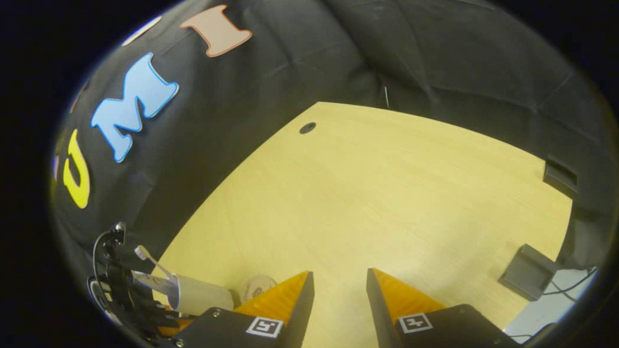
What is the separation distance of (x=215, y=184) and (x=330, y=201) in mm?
492

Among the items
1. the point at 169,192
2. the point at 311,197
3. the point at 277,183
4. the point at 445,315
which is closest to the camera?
the point at 445,315

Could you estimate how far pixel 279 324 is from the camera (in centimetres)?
6.1

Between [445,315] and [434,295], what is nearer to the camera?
[445,315]

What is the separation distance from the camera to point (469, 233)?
157 mm

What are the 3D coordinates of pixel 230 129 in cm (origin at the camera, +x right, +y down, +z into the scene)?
(-25.3, -17.0, 58.0)

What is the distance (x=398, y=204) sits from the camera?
9.44 inches

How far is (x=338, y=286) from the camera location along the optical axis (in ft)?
0.641

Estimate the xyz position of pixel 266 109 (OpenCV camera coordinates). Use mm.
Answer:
(-145, -249, 606)

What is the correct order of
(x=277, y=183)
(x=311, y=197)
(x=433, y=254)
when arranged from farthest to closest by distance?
(x=277, y=183) → (x=311, y=197) → (x=433, y=254)

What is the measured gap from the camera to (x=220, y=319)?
59 millimetres

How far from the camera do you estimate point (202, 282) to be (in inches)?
8.62

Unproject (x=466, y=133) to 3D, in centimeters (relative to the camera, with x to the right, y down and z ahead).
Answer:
(27.0, -9.8, 25.7)

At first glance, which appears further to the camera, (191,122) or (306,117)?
(306,117)

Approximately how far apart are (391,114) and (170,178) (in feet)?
2.229

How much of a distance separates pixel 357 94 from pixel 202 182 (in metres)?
0.671

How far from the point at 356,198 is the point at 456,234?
15.8 centimetres

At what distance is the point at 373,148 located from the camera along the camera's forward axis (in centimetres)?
35.1

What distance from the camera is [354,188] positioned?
0.302 meters

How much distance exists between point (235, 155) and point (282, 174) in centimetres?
27.7

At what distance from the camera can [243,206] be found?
442mm

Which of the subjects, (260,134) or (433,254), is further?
(260,134)

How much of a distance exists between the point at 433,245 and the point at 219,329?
0.223m
